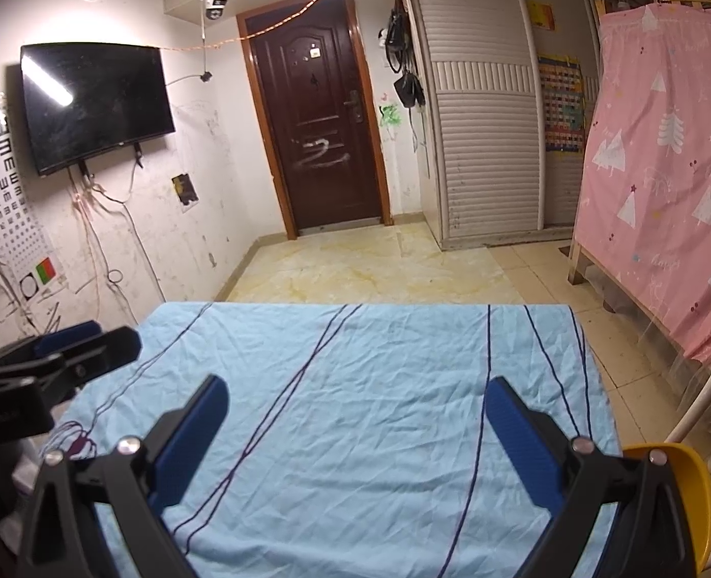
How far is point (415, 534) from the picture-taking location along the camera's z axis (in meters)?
0.145

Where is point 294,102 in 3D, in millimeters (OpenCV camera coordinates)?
(-476, -1472, 2122)

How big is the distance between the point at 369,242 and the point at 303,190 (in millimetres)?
731

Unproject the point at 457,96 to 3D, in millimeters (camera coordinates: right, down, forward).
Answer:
(596, -1128, 1513)

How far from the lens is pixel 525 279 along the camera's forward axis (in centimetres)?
161.8

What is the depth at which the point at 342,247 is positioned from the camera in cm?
236.9

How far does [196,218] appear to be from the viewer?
5.746 ft

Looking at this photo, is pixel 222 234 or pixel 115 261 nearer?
pixel 115 261

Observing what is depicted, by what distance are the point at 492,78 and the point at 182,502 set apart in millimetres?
2120

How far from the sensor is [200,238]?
1778mm

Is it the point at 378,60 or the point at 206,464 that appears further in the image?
the point at 378,60

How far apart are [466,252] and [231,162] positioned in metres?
1.946

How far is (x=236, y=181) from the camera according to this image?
2.376 meters

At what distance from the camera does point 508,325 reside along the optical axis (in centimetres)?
28.6

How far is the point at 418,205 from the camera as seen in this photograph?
2523 millimetres

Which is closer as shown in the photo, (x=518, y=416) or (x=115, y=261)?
(x=518, y=416)

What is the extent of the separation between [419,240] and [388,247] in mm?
241

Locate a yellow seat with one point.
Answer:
[681, 484]
